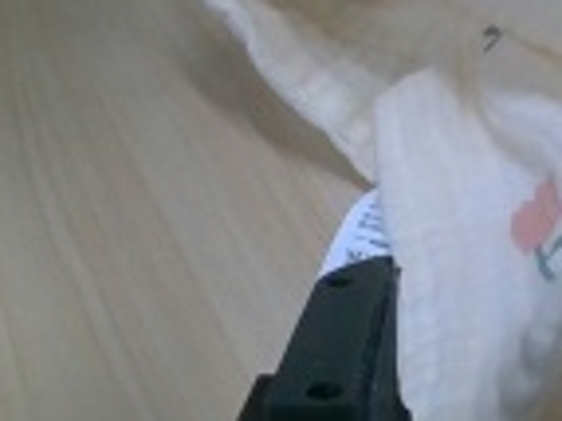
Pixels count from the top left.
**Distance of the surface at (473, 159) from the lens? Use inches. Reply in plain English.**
The surface at (473, 159) sits about 7.2 inches away.

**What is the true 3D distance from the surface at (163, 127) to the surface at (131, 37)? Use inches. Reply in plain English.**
About 2.1 inches apart.

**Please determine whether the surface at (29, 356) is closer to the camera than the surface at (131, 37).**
Yes

